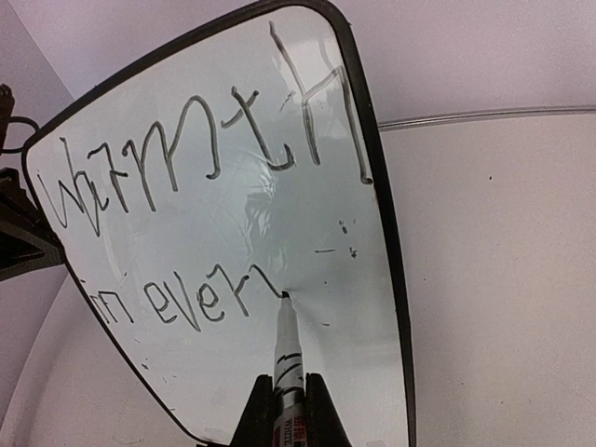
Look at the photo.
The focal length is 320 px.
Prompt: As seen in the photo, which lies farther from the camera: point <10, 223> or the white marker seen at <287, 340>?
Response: point <10, 223>

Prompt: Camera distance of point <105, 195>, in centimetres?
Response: 15.1

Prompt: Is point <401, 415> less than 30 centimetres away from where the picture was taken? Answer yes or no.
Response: yes

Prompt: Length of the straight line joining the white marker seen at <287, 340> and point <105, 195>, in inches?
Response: 4.7

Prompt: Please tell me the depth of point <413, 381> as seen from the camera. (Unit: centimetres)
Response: 15.6

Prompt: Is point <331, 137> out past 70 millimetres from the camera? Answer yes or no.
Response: yes

